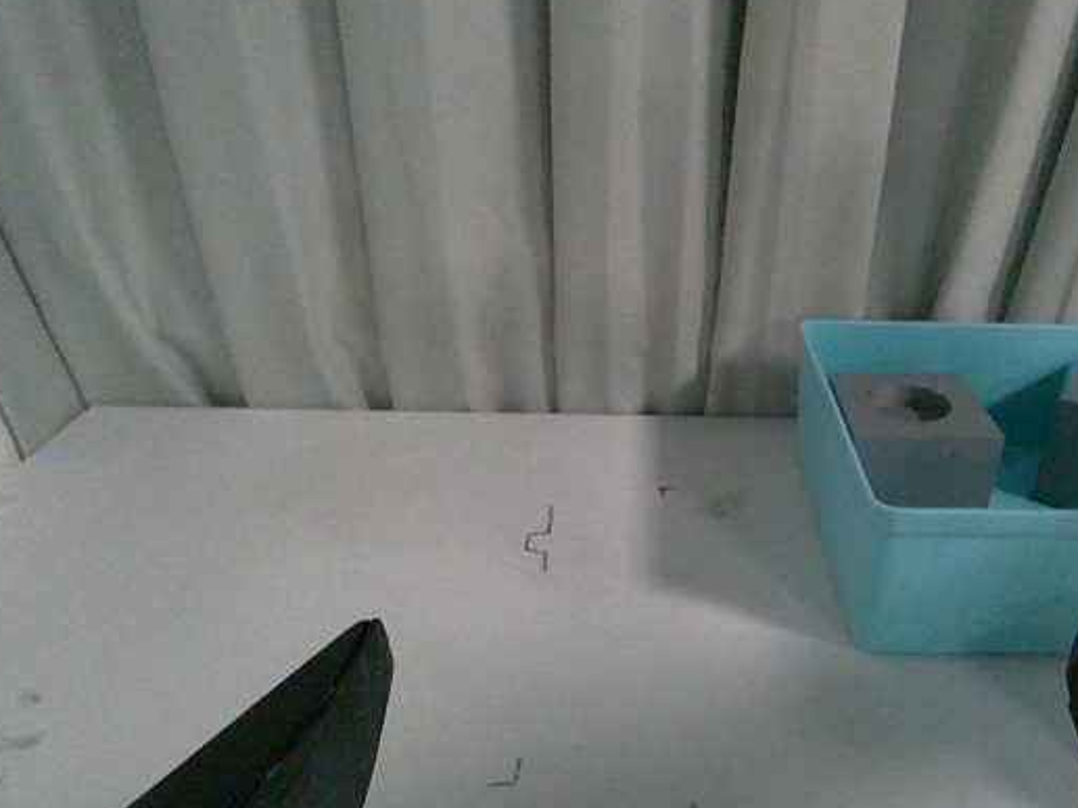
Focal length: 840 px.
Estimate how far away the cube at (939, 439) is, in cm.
49.4
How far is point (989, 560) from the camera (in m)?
0.411
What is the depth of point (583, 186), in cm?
55.9
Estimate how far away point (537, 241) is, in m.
0.596
